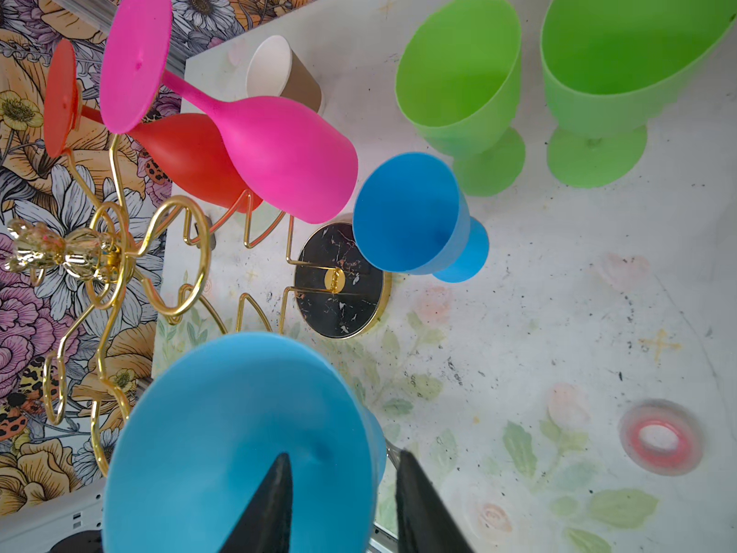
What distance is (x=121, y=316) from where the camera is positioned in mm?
678

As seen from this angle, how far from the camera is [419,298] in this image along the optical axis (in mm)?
394

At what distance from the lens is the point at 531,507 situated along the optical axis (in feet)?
1.047

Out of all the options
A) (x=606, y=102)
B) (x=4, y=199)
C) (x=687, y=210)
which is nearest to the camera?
(x=606, y=102)

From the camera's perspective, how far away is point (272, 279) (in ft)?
1.704

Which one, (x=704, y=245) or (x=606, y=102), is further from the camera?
(x=704, y=245)

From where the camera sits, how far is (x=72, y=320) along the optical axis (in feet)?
1.973

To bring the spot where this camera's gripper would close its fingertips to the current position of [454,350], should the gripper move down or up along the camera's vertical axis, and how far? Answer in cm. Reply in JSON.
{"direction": "down", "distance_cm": 2.7}

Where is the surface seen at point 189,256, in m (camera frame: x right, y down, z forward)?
(-0.392, -0.038, 0.646)

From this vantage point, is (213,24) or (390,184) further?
(213,24)

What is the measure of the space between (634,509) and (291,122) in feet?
1.377

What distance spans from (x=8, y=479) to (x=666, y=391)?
1032mm

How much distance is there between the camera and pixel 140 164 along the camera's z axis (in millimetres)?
691

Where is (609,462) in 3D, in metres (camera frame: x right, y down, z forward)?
(0.220, 0.160, 0.295)

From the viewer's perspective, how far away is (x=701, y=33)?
20.3cm

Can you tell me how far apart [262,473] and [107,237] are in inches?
6.78

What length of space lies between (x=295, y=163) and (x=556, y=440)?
344 millimetres

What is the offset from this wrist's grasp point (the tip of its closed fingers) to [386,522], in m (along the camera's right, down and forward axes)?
(0.032, 0.244, 0.299)

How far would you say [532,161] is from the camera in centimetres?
34.8

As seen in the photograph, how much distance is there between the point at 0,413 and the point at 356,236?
30.83 inches

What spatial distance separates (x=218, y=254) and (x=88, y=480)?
59.9 centimetres

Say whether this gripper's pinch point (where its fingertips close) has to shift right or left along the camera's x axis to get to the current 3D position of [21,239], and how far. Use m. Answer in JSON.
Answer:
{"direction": "left", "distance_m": 0.186}

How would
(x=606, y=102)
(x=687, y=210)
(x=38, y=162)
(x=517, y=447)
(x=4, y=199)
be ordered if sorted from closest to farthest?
(x=606, y=102) → (x=687, y=210) → (x=517, y=447) → (x=4, y=199) → (x=38, y=162)

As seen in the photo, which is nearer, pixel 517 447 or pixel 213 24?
pixel 517 447

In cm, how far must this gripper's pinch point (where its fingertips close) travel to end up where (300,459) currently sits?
4.0

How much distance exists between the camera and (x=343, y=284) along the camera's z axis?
0.425m

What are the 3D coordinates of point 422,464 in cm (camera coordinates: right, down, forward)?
(6.4, 21.6, 37.5)
